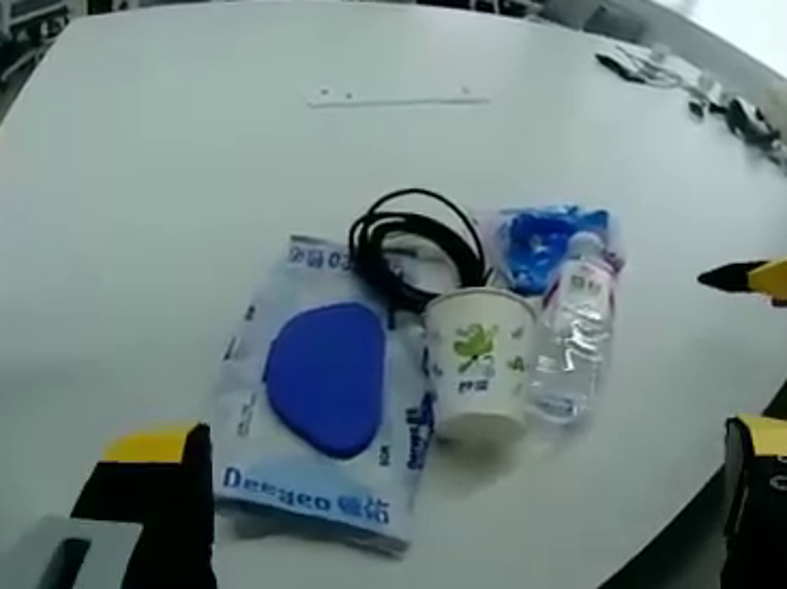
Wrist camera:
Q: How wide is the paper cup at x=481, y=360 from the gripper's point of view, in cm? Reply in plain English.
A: A gripper closing on the paper cup at x=481, y=360 needs an opening of about 6.1 cm.
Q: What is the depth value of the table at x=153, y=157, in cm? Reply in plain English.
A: The distance from the camera to the table at x=153, y=157 is 38.9 cm.
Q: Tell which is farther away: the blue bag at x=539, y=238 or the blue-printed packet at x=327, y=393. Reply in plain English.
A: Comparing how far the blue bag at x=539, y=238 and the blue-printed packet at x=327, y=393 are from the camera, the farther is the blue bag.
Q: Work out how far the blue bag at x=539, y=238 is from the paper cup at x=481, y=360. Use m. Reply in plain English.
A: The paper cup at x=481, y=360 lies at a distance from the blue bag at x=539, y=238 of about 0.181 m.
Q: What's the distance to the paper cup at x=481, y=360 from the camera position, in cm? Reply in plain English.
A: From the viewpoint of this photo, the paper cup at x=481, y=360 is 24.9 cm away.
